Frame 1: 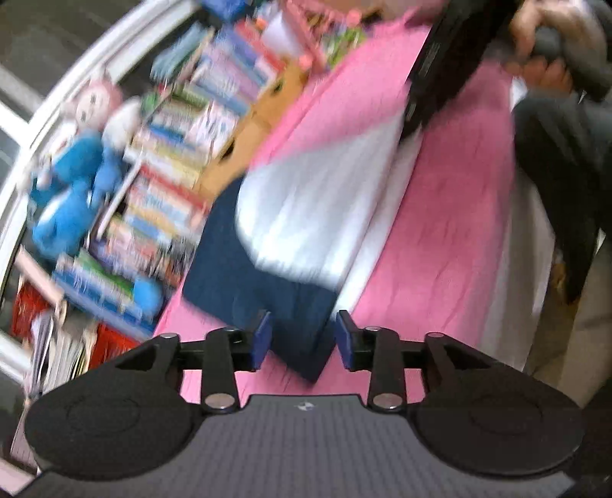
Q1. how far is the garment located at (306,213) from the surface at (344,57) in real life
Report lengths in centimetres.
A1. 56.6

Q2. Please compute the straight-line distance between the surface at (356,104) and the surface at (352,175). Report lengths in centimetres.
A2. 23.2

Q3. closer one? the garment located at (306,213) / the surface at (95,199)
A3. garment located at (306,213)

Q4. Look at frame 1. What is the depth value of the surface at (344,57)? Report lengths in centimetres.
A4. 60.0

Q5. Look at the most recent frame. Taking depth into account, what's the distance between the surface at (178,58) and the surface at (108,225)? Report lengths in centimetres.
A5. 48.7

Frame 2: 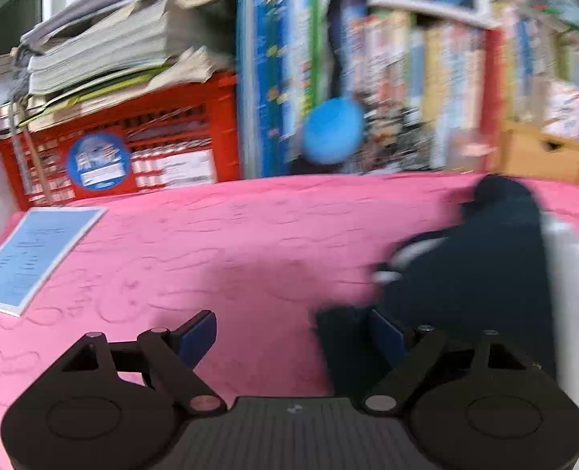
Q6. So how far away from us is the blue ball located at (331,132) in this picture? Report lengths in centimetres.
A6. 29.9

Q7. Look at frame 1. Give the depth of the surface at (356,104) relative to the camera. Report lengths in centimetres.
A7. 41.4

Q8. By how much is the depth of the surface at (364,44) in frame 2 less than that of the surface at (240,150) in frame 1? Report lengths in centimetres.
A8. 35.8

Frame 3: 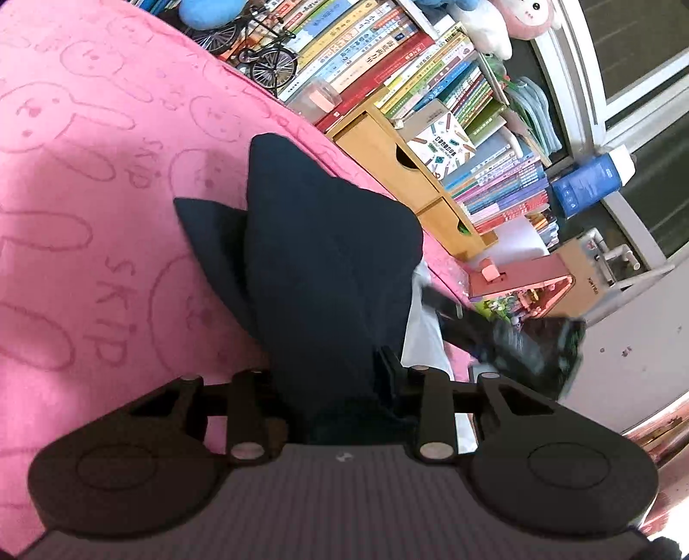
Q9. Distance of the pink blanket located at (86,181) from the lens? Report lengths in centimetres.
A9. 11.9

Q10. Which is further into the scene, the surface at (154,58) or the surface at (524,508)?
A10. surface at (154,58)

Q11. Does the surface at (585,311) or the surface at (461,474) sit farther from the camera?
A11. surface at (585,311)

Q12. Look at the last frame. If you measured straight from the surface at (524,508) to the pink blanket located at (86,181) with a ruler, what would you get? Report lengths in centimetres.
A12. 20.2

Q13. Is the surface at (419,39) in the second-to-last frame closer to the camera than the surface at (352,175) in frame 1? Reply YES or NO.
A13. NO

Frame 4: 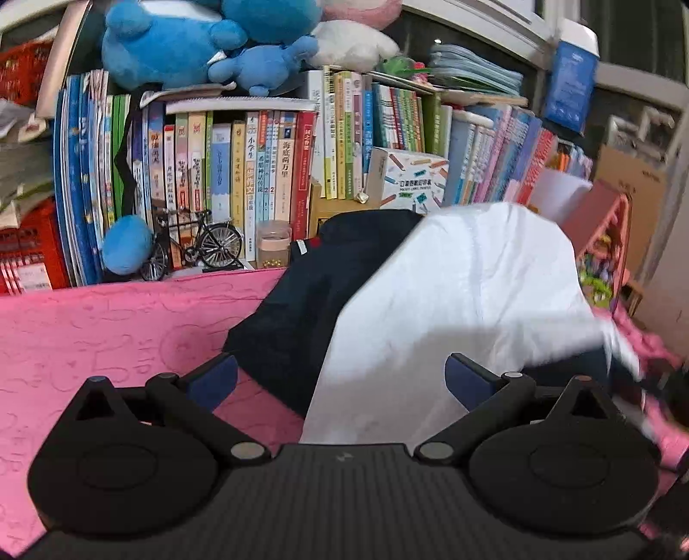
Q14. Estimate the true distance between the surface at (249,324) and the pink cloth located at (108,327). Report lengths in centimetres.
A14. 17.0

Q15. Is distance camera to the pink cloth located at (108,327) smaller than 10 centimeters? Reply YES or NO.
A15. NO

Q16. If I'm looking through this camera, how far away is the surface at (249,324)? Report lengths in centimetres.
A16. 31.7

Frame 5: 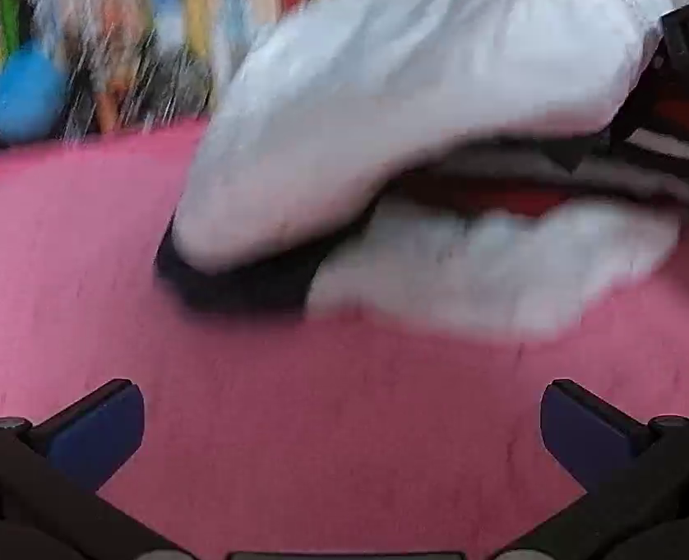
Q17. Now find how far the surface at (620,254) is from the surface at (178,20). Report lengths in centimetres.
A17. 42.8

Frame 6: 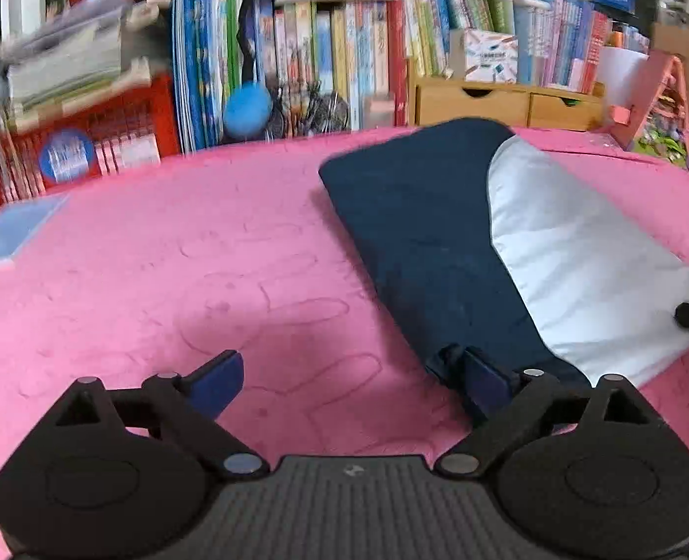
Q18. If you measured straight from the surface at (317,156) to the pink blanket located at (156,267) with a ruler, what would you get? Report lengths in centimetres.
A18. 26.3

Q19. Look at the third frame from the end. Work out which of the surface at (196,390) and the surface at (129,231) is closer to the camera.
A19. surface at (196,390)

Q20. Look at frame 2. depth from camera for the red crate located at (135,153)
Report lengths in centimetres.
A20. 30.5

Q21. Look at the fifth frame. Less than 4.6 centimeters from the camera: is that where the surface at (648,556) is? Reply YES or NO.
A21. NO

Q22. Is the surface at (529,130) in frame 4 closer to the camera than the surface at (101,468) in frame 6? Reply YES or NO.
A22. NO

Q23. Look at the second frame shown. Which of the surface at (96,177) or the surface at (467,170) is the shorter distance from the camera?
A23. surface at (96,177)

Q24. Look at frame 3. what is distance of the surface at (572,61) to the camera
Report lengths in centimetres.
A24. 47.6

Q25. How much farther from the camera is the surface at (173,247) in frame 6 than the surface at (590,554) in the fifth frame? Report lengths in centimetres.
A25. 23.0

